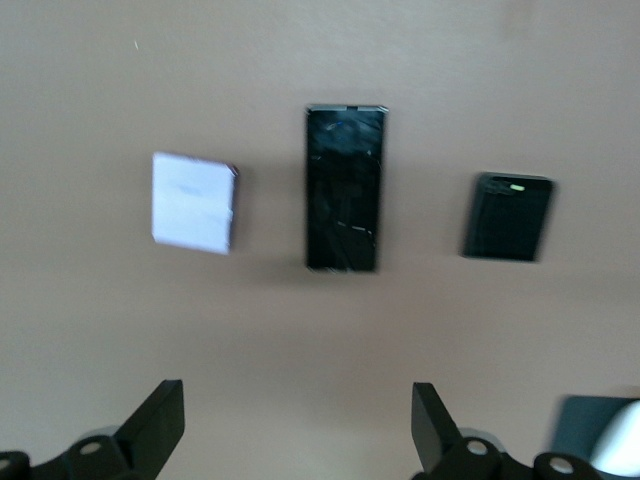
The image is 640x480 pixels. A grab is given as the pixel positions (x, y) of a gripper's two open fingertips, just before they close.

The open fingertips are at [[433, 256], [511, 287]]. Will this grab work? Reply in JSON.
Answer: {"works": false, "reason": "misses"}

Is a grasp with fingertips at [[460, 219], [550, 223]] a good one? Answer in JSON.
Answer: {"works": true}

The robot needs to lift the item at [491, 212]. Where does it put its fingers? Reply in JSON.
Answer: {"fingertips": [[460, 215], [552, 219]]}

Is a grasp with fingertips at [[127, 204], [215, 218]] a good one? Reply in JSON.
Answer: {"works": false, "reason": "finger_hits_object"}

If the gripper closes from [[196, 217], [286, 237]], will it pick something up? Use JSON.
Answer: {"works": false, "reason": "finger_hits_object"}

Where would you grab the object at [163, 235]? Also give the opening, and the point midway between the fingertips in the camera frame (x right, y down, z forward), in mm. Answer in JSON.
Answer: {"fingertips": [[149, 194], [241, 209]], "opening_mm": 90, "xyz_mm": [-123, -41, 374]}

